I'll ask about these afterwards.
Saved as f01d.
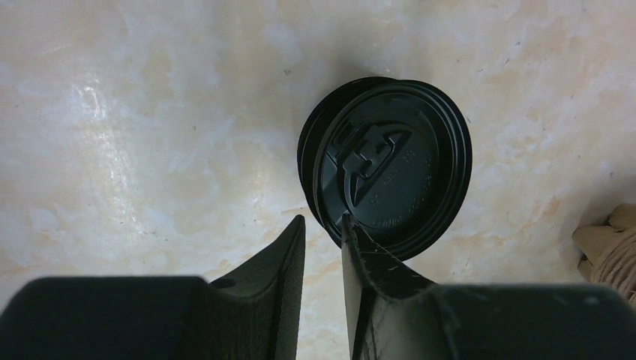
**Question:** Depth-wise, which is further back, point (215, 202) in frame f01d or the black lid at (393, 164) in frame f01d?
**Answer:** Point (215, 202) in frame f01d

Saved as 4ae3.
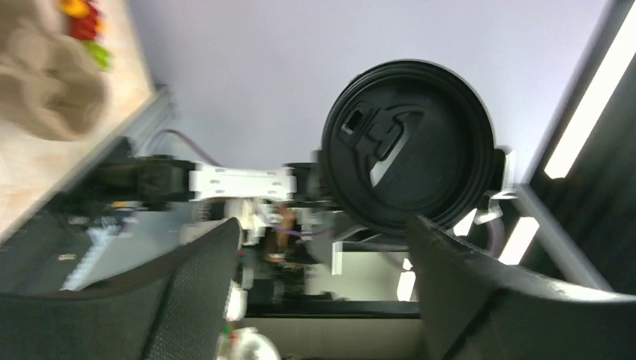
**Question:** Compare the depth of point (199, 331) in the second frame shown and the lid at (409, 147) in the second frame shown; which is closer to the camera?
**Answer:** Point (199, 331) in the second frame shown

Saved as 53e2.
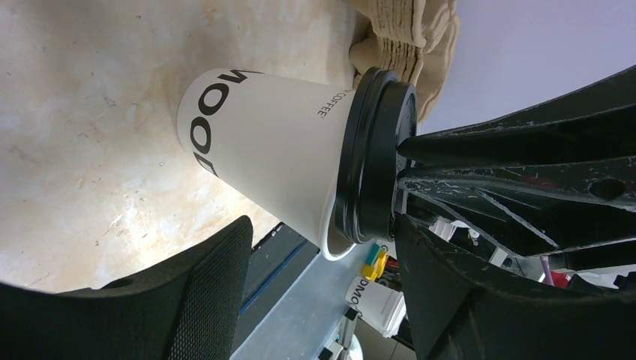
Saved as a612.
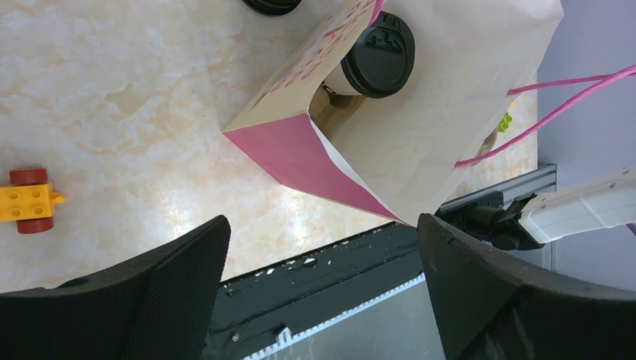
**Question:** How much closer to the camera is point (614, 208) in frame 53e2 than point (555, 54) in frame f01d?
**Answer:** 8.9 centimetres

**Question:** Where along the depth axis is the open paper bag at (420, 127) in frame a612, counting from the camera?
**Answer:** ~30.0 centimetres

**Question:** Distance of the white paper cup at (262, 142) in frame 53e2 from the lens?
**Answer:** ~14.9 centimetres

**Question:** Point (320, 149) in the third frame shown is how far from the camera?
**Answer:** ~13.7 centimetres

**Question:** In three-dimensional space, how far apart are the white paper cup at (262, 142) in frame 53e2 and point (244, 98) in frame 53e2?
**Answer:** ~2.9 centimetres

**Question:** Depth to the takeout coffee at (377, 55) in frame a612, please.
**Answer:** ~33.5 centimetres

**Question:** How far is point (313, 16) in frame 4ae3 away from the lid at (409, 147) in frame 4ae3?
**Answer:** ~58.8 centimetres

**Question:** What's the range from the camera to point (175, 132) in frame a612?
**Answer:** ~38.1 centimetres

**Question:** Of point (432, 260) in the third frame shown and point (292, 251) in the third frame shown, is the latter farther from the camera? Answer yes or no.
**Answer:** Yes

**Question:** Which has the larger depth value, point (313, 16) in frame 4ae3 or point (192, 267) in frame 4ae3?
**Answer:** Point (313, 16) in frame 4ae3

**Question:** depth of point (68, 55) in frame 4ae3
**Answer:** ~36.7 centimetres

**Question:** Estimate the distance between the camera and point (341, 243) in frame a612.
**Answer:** ~51.1 centimetres

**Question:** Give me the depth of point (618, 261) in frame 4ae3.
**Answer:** ~205.1 centimetres

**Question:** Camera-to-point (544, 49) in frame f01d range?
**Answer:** ~21.6 centimetres

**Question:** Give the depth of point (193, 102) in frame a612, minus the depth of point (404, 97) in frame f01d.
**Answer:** 22.9 centimetres

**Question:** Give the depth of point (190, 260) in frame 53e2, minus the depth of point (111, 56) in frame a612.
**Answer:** -25.2 centimetres

